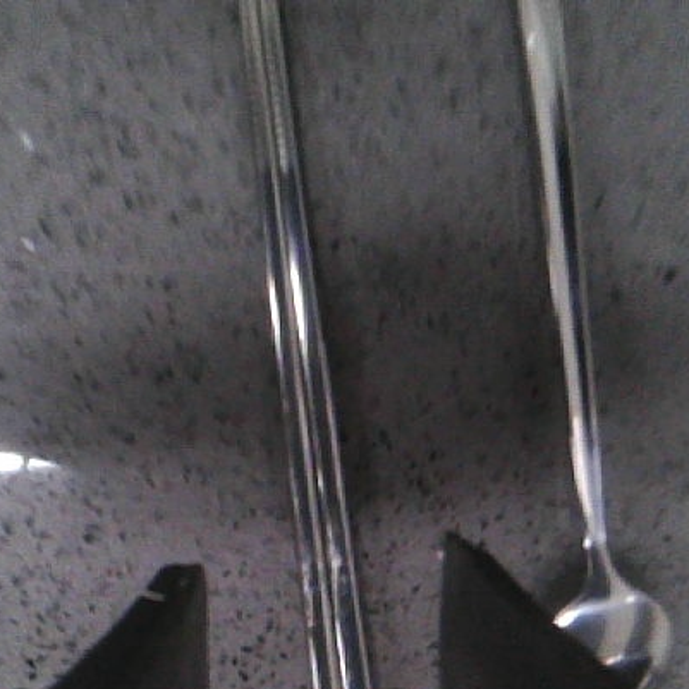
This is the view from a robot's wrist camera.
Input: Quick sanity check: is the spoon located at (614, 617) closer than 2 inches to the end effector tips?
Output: No.
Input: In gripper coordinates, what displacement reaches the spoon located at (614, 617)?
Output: Right 2.6 inches, down 1.8 inches, forward 2.6 inches.
